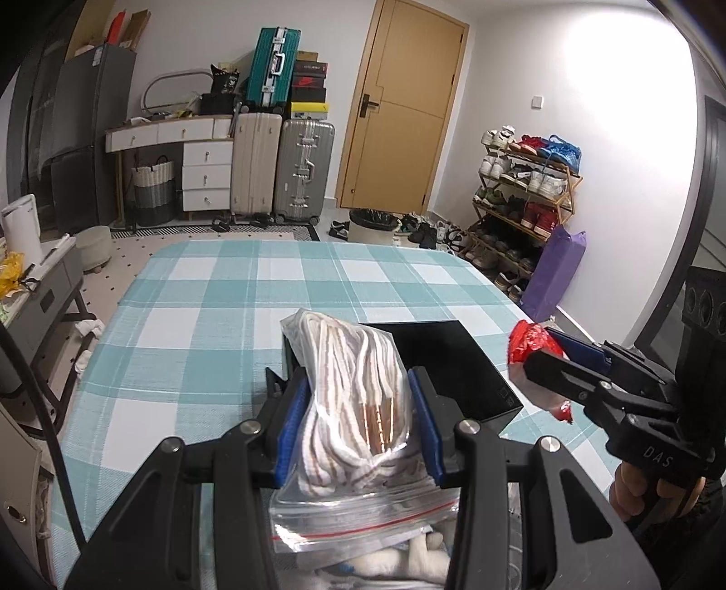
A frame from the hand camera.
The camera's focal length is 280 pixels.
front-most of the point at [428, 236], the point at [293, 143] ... point at [293, 143]
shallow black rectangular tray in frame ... Yes
